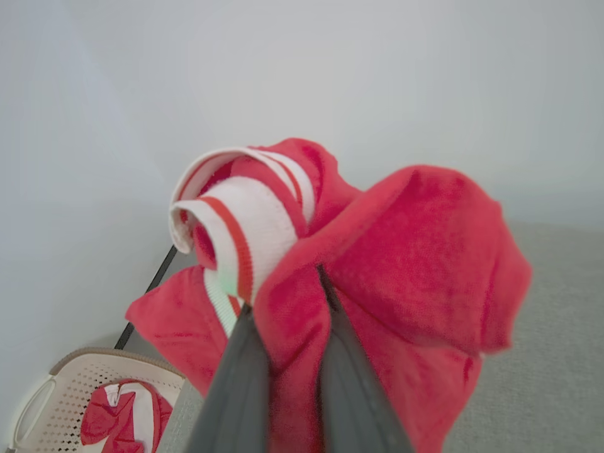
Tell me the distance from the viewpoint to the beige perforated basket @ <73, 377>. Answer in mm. 492
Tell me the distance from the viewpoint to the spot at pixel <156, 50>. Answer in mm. 444
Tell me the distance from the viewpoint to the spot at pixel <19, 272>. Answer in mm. 418
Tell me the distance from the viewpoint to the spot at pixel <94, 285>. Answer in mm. 551
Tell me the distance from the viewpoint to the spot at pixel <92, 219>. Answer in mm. 511
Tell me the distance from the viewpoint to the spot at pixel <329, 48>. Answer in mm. 365
